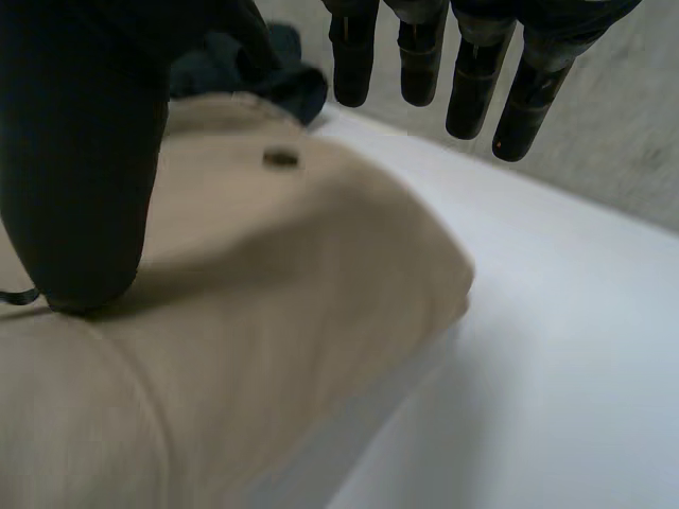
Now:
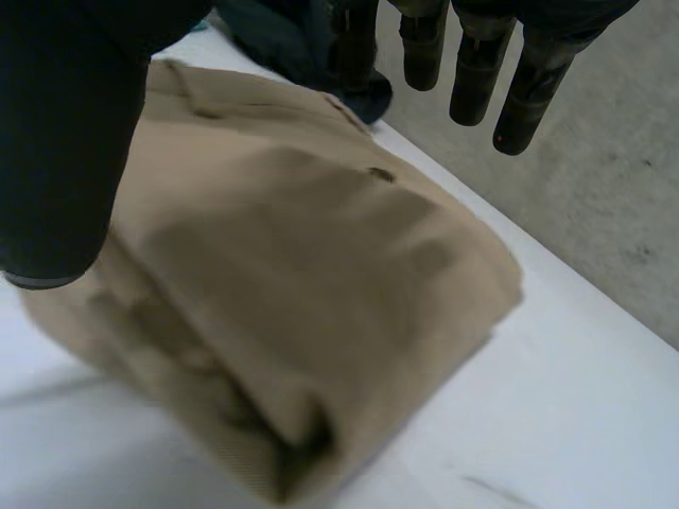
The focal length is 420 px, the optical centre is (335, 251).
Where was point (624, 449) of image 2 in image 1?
[655, 443]
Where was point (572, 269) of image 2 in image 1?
[579, 199]
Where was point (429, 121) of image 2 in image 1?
[379, 90]
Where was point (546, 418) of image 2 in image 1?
[539, 442]
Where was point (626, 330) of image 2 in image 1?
[655, 254]
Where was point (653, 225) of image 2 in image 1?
[654, 122]
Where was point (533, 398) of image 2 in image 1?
[519, 418]
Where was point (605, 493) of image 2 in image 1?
out of view
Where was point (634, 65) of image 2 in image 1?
out of view
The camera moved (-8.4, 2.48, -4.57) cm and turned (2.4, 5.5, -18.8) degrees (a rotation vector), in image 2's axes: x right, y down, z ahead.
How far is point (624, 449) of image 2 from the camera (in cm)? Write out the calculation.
Match in image 1: (655, 443)
Lens distortion: small
Corrected for the turn = (655, 443) rotated by (-2.4, -5.5, 18.8) degrees = (526, 537)
Shift in x = 526 - 624 = -98 px
Pixels from centre = 526 - 335 = 191 px
Depth = (focal length * move right - pixels from centre * move ahead) / shift = (420 * (-8.4) - 191 * (-4.57)) / (-98) = (-3528 - (-872.87)) / (-98) = -2655.13 / (-98) = 27.1 cm
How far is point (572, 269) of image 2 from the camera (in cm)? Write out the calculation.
Match in image 1: (579, 199)
Lens distortion: small
Corrected for the turn = (579, 199) rotated by (-2.4, -5.5, 18.8) degrees = (529, 289)
Shift in x = 529 - 572 = -43 px
Pixels from centre = 529 - 335 = 194 px
Depth = (focal length * move right - pixels from centre * move ahead) / shift = (420 * (-8.4) - 194 * (-4.57)) / (-43) = (-3528 - (-886.58)) / (-43) = -2641.42 / (-43) = 61.4 cm
